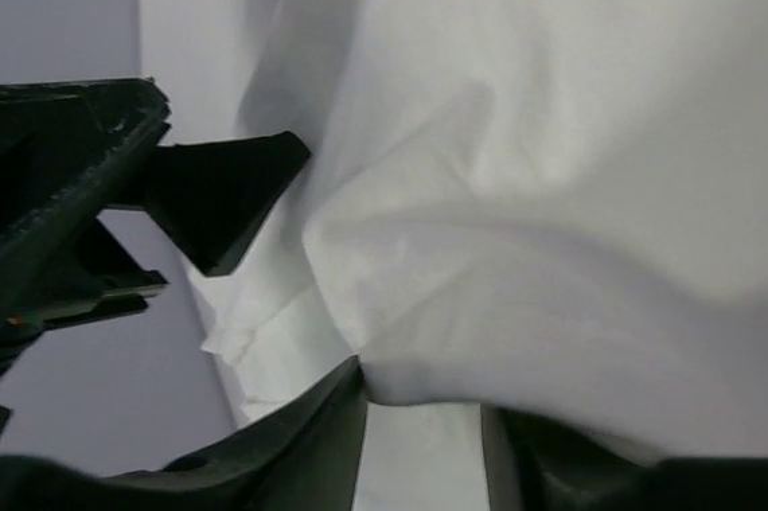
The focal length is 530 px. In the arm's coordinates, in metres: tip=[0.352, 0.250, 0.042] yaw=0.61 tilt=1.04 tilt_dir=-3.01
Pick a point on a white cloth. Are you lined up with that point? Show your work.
White cloth: at (574, 206)
Spot straight below the gripper: (422, 369)
Offset right in the image ~ 0.030 m
Offset up in the image ~ 0.051 m
Image right, in the arm's axes = (cos(yaw), sin(yaw)) = (cos(0.61), sin(0.61)) = (0.820, 0.573)
Image up, in the arm's axes = (-sin(yaw), cos(yaw)) = (-0.573, 0.820)
Move = offset right * image right + offset up * image up = 0.030 * (0.820, 0.573) + 0.051 * (-0.573, 0.820) = (-0.005, 0.059) m
Goal = tip + move = (0.352, 0.250) + (-0.005, 0.059) = (0.347, 0.309) m
Length of the move = sqrt((-0.005)**2 + 0.059**2) = 0.059 m
Lined up (within 0.02 m)? 0.059 >= 0.02, so no
